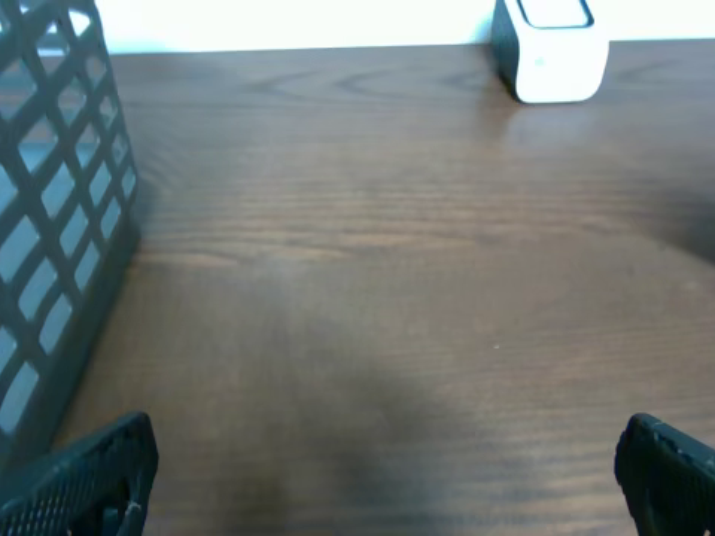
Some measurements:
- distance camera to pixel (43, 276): 20.9 centimeters
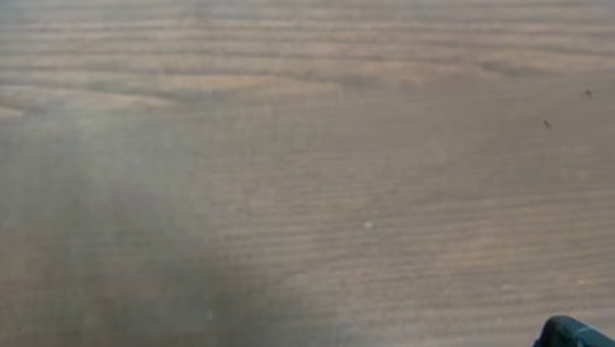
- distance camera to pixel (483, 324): 25.8 centimeters
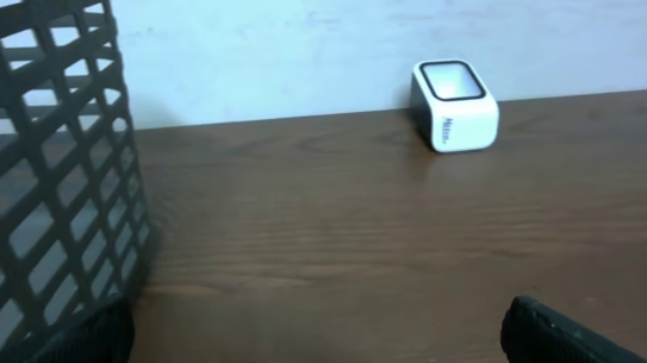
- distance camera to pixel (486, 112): 47.3 centimeters
